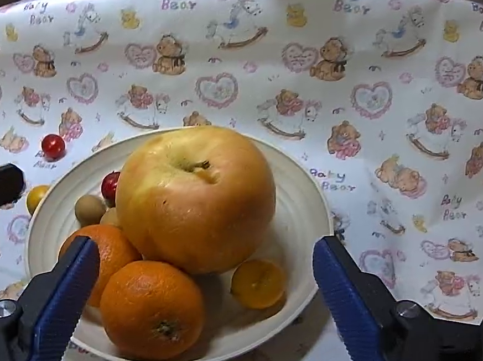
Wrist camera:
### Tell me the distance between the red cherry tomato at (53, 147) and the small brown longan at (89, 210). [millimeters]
116

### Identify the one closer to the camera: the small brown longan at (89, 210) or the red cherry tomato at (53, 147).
small brown longan

